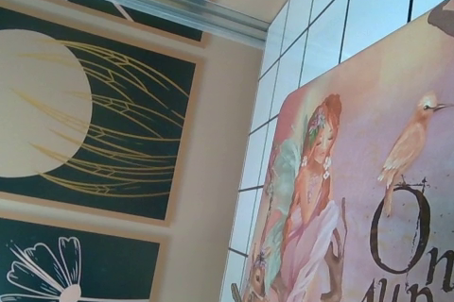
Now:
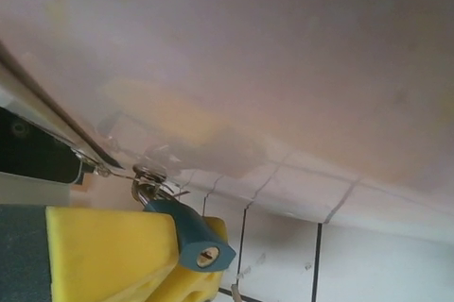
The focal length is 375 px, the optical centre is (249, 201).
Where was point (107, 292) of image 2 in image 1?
out of view
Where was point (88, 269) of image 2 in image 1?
out of view
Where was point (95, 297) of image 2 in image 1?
out of view
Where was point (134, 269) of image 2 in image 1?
out of view
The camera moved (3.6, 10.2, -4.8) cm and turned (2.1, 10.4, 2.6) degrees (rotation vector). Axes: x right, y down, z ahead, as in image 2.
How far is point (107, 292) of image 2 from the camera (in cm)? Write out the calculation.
In image 1: out of view, so can't triangulate
Depth by eye ≈ 10.8 cm
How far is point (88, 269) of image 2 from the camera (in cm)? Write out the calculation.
In image 1: out of view, so can't triangulate
Depth by eye ≈ 10.6 cm
